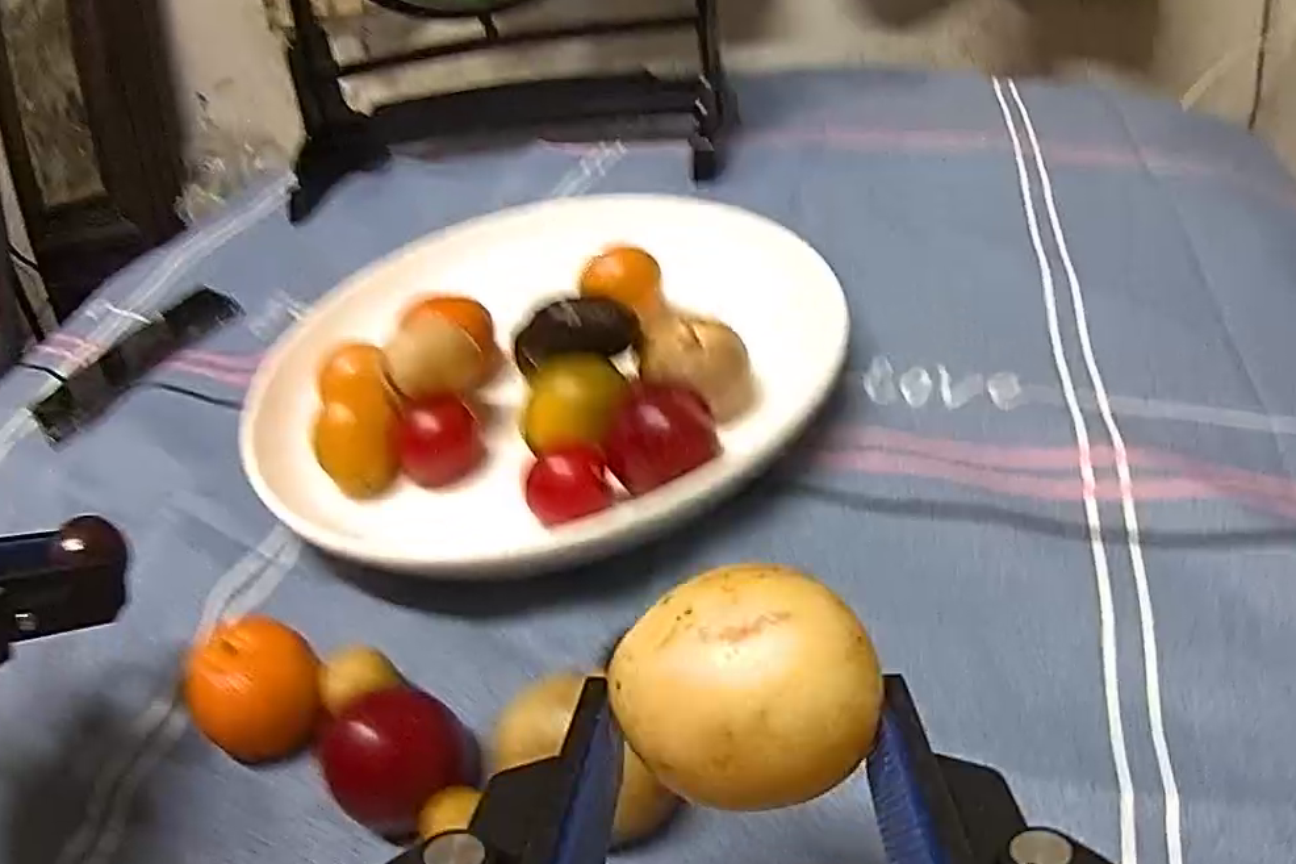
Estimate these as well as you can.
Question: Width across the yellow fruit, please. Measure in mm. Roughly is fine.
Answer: 35 mm

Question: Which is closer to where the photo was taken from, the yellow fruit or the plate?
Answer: The yellow fruit

